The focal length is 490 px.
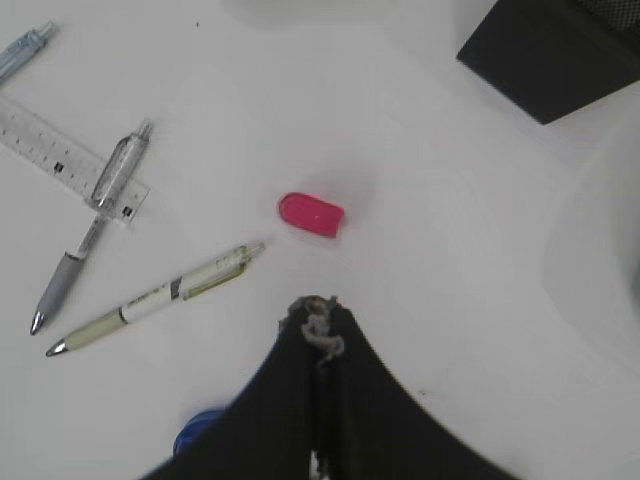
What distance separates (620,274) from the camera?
30.8 cm

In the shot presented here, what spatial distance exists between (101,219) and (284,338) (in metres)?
0.247

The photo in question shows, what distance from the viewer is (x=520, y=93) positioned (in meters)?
0.294

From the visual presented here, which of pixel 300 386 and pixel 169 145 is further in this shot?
pixel 169 145

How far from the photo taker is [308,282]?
0.312 m

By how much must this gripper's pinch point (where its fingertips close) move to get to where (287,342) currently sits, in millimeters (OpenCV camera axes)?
(-6, -1, -23)

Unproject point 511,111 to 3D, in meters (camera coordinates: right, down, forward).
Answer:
(0.119, -0.069, 0.311)

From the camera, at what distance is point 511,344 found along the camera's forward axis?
30.8 cm

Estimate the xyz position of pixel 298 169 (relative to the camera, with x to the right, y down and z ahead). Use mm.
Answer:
(-15, -33, 313)

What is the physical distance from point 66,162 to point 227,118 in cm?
10.5

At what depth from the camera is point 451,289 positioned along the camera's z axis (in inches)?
12.19

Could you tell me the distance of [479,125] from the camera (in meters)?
0.311

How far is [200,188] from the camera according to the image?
31.3cm

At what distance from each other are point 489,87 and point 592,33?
10.4 cm

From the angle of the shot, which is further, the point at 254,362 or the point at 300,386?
the point at 254,362

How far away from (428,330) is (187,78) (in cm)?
22.1

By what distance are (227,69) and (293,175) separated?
0.080m

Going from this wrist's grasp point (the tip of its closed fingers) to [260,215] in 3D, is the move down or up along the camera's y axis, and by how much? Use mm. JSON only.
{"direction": "up", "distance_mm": 29}

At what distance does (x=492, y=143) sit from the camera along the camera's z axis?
1.021 feet

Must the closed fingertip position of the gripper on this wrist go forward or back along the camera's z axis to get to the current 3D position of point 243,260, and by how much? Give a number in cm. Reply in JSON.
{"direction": "forward", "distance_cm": 18.3}

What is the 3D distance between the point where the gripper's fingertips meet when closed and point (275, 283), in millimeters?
194

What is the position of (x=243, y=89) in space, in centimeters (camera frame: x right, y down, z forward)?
(-5.0, -8.4, 31.4)

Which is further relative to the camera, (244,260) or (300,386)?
(244,260)

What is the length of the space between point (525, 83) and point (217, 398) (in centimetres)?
26.5

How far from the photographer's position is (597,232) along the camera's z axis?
1.013 ft
